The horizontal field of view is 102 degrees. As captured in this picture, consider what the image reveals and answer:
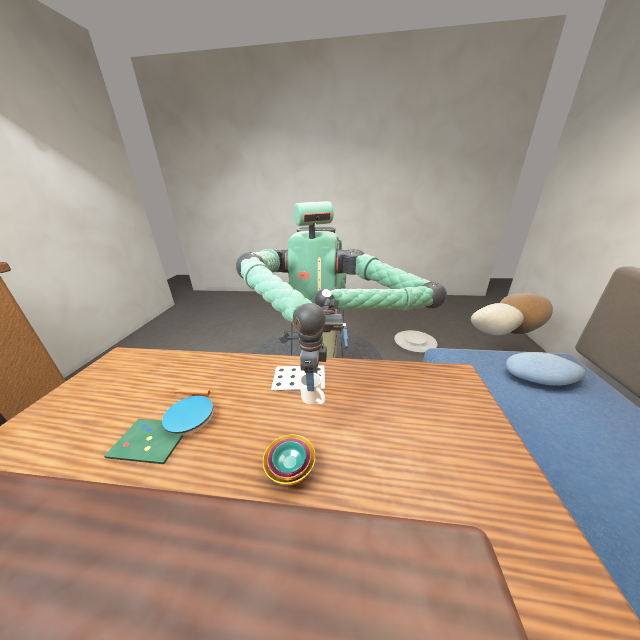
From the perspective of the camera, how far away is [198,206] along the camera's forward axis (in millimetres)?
3762

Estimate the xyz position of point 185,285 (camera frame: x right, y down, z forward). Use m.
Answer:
(-2.435, -0.624, 4.651)

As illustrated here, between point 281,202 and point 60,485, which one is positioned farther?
point 281,202

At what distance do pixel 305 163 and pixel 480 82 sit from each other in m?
2.089

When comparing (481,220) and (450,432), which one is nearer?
(450,432)

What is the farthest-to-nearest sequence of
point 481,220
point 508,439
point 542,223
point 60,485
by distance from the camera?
point 481,220 > point 542,223 > point 508,439 > point 60,485

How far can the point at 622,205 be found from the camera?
6.190 feet

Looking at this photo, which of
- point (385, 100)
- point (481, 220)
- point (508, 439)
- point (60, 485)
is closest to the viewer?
point (60, 485)

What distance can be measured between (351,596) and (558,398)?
2.019 metres

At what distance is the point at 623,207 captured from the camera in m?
1.879

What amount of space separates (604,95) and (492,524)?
10.735 feet

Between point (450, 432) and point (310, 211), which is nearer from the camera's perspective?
point (450, 432)

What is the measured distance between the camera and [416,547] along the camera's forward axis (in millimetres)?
183

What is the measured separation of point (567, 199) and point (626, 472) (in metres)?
2.354

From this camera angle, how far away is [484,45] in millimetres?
2671

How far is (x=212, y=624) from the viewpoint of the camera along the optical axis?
15.3cm

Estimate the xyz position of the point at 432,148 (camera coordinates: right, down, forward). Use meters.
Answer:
(1.366, -2.083, 3.121)

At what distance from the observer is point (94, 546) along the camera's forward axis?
189 millimetres

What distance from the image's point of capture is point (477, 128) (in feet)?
9.792

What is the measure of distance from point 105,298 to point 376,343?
298.0 centimetres

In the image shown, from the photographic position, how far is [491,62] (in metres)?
2.722

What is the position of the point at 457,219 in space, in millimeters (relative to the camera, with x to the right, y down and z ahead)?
(1843, -1347, 3444)

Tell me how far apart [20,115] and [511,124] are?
468.5 centimetres
